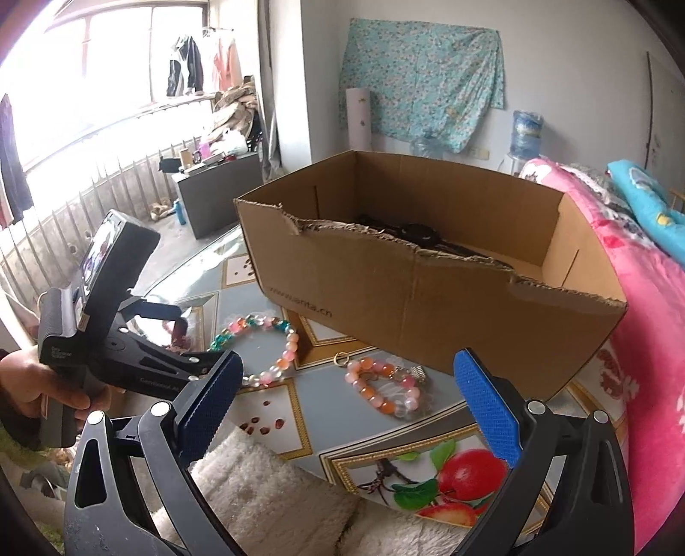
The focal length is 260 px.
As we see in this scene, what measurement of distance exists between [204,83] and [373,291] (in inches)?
95.43

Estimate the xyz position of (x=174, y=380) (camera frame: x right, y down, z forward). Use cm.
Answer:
(-11.2, 6.3, 13.2)

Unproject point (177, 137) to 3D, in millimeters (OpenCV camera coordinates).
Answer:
(-1714, -1437, 1903)

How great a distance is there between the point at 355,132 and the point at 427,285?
7.028ft

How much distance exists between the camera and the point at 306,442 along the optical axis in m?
0.159

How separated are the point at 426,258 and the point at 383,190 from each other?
10.44 inches

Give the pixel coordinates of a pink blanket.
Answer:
(642, 321)

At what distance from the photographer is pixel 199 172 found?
4.168 feet

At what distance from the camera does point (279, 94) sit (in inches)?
61.16

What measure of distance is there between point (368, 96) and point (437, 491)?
7.557 ft

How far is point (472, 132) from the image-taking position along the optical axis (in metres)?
1.713

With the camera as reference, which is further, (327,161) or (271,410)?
(327,161)

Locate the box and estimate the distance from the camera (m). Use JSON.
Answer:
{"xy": [428, 300], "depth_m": 0.161}

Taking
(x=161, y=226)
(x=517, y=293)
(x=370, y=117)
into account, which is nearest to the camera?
(x=517, y=293)

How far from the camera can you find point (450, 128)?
5.872ft

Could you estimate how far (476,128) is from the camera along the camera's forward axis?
67.11 inches

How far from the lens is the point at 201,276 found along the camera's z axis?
319mm

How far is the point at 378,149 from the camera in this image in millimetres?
2125

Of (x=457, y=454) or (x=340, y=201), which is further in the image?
(x=340, y=201)
